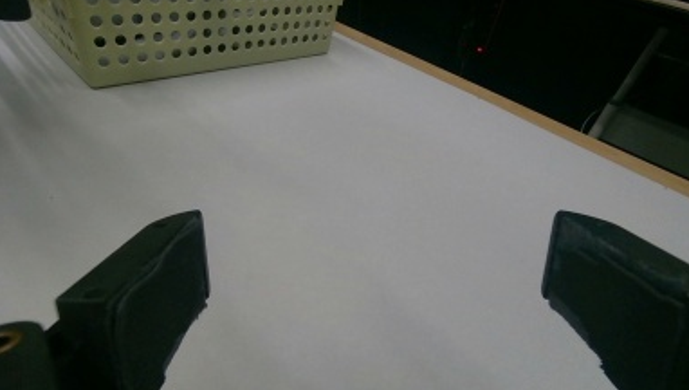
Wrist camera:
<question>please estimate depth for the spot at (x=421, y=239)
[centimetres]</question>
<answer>24.6 cm, roughly.</answer>
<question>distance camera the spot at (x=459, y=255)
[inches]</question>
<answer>9.5 in.</answer>
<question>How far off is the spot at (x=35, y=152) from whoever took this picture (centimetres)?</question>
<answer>The camera is 24.5 cm from the spot at (x=35, y=152).</answer>
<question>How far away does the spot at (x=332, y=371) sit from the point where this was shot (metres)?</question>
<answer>The spot at (x=332, y=371) sits about 0.168 m away.</answer>
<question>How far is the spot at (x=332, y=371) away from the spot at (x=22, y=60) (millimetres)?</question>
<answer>I'd say 370 mm.</answer>
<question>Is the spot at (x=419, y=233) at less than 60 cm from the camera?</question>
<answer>yes</answer>
